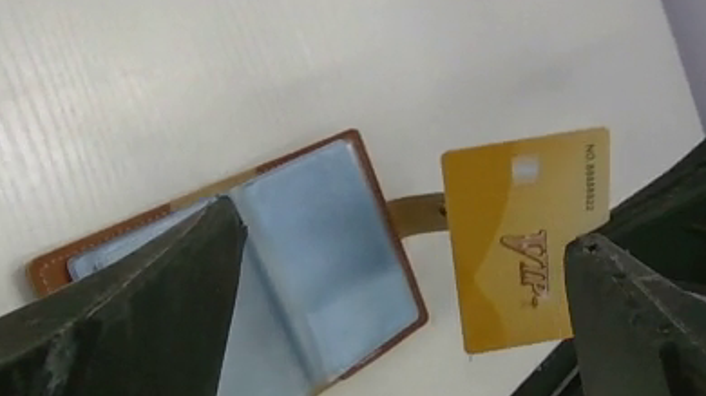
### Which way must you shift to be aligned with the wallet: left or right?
left

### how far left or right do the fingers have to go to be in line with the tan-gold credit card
3.6 centimeters to the right

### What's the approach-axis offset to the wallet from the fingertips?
7.6 centimeters

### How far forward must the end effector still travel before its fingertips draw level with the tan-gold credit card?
5.8 centimeters

